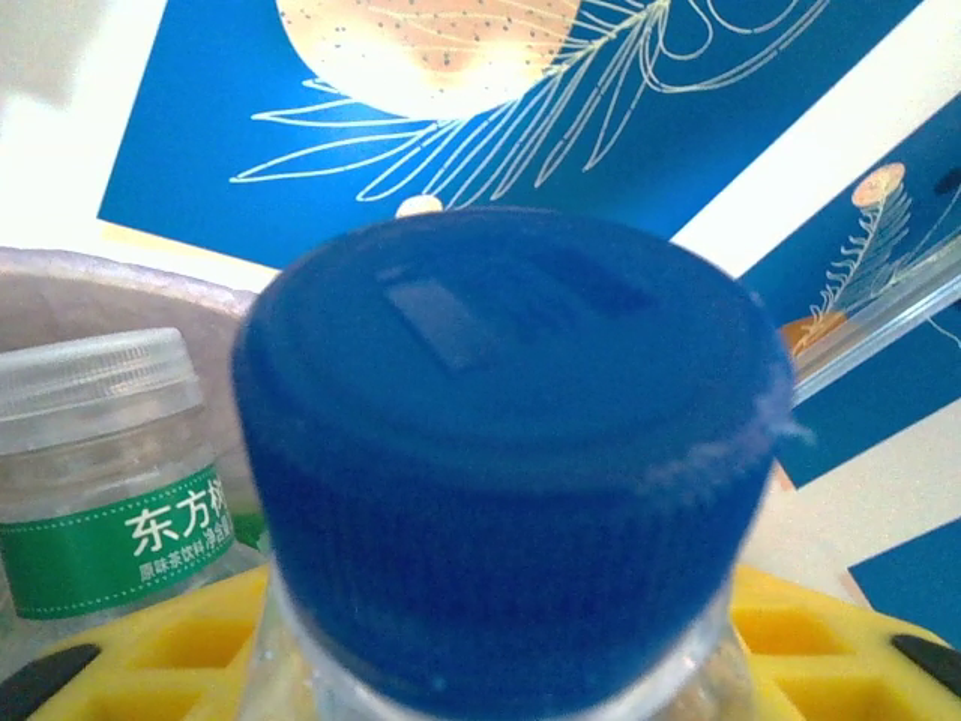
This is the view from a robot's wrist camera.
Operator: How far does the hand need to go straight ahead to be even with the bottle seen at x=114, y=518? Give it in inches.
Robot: Around 0.5 in forward.
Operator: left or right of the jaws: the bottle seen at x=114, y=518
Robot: Hmm, left.
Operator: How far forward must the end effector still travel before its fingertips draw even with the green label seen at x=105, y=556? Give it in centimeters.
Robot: Roughly 0.9 cm ahead of the tips.
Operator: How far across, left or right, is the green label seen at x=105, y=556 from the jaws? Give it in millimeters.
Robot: Should be 68 mm left.
